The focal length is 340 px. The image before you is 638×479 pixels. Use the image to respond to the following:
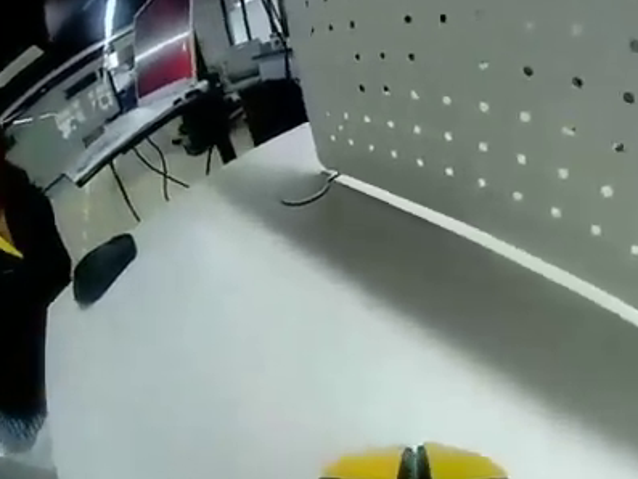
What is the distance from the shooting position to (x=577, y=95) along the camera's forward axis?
0.114m

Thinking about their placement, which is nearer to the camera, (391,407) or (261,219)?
(391,407)

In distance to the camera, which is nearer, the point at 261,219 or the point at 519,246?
the point at 519,246

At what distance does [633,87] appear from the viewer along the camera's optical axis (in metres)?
0.088

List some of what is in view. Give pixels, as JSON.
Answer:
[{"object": "thin cable", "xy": [306, 201]}, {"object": "red screen", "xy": [169, 39]}]

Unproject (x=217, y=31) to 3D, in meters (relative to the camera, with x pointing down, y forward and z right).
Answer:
(-3.353, 4.627, -1.861)

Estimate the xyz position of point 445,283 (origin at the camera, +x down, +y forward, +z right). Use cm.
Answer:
(2.8, 20.4, 8.0)

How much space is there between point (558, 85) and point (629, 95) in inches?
1.41

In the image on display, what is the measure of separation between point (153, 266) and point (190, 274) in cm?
6.8

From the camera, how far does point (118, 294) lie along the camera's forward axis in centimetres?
31.2

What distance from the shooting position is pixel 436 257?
22.4 cm

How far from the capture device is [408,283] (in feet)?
0.699

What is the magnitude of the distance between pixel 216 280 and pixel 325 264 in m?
0.096

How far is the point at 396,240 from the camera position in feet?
0.819

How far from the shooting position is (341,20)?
0.702 feet

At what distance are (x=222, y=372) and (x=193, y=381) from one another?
0.077 feet

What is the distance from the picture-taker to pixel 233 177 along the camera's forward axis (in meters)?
0.436

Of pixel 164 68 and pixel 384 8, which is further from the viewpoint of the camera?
pixel 164 68
